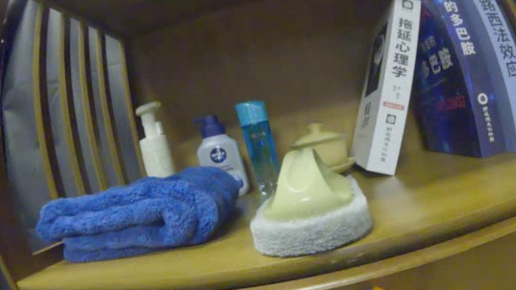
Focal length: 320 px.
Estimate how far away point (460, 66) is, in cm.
28.8
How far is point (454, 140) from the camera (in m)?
0.36
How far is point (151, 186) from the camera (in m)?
0.22
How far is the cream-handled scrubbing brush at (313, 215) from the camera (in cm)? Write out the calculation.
True span ≈ 5.2 cm
Opposite edges: (273, 194), (357, 238)
Apparent span = sqrt((357 - 273)^2 + (238 - 194)^2) = 95 px
Depth = focal length * true span / apparent span = 320 * 5.2 / 95 = 17.5 cm
